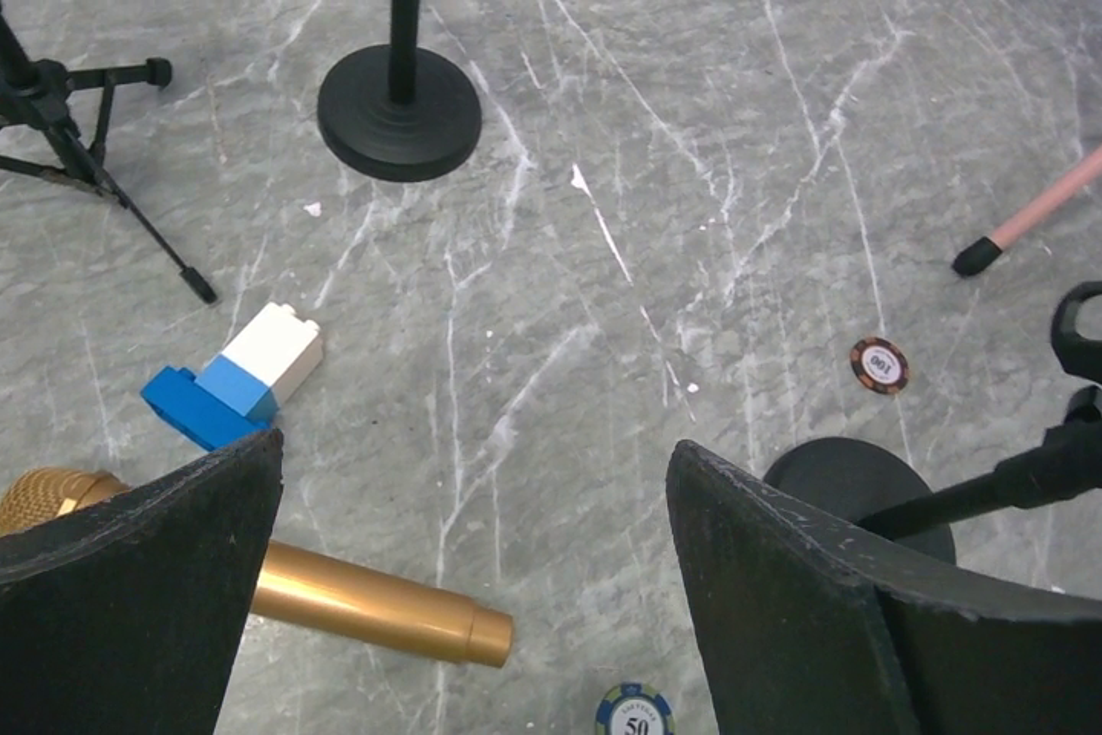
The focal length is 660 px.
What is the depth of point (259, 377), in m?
0.33
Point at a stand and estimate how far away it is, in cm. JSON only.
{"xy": [400, 118], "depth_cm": 42.7}
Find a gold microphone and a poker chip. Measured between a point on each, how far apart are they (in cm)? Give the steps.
Gold microphone: pixel (323, 593), depth ≈ 29.7 cm
Poker chip: pixel (877, 360), depth ≈ 42.9 cm
Difference across the image ≈ 34.3 cm
Depth difference = 42.9 − 29.7 = 13.2 cm
Distance = √(difference across the image² + depth difference²) = √(34.3² + 13.2²) = 36.8 cm
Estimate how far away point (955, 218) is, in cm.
49.6
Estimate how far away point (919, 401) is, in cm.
42.5
